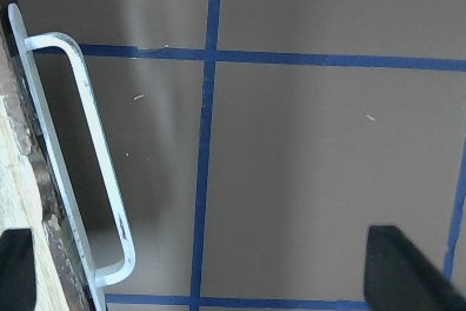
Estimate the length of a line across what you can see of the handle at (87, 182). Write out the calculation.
Real size ≈ 16.5 cm
Endpoints: (45, 34), (116, 282)
Size in the image = √((116 - 45)² + (282 - 34)²) = 258 px
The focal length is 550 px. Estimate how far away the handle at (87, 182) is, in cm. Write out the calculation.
Distance from the camera = focal length × real size / size in the image = 550 × 16.5 / 258 = 35.2 cm
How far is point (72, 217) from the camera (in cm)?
33.4
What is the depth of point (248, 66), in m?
0.47
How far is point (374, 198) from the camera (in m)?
0.50
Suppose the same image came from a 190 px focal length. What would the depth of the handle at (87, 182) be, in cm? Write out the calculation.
Distance from the camera = focal length × real size / size in the image = 190 × 16.5 / 258 = 12.2 cm
